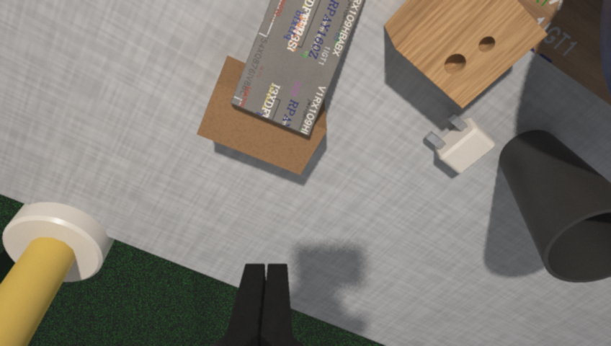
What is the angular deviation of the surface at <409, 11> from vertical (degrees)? 0°.
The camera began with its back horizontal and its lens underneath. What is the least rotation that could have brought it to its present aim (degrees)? 36°.
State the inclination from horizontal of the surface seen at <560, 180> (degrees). 85°.
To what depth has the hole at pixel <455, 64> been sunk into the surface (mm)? 12 millimetres.
